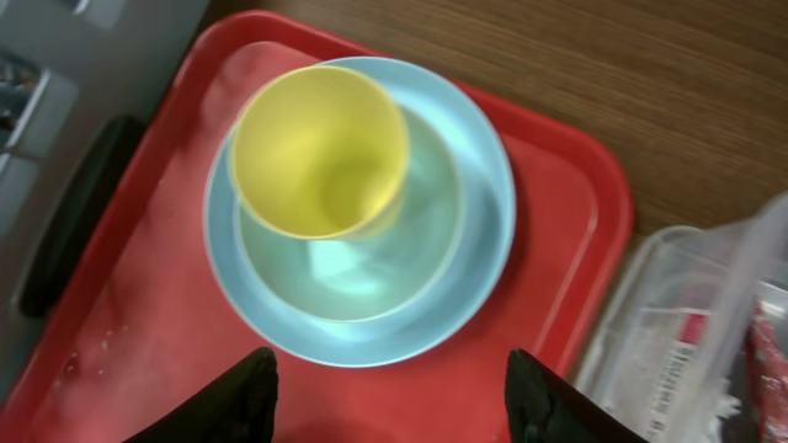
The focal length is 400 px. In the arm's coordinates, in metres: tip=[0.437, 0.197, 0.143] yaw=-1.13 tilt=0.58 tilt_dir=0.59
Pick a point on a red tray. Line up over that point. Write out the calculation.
Red tray: pixel (145, 334)
Going straight down, the gripper lands at: (414, 316)
Error right in the picture ≈ -0.177 m
Error up in the picture ≈ -0.016 m
Picture right, in the arm's axes = (cos(yaw), sin(yaw)) = (cos(-1.13), sin(-1.13)) = (0.427, -0.904)
Picture up, in the arm's axes = (-sin(yaw), cos(yaw)) = (0.904, 0.427)
Move = error right · picture right + error up · picture up = -0.177 · (0.427, -0.904) + (-0.016) · (0.904, 0.427) = (-0.090, 0.153) m
Goal = tip + move = (0.437, 0.197) + (-0.090, 0.153) = (0.347, 0.350) m
Distance to move = √((-0.090)² + 0.153²) = 0.178 m
Lined up to begin with (within 0.02 m)? 0.178 ≥ 0.02, so no
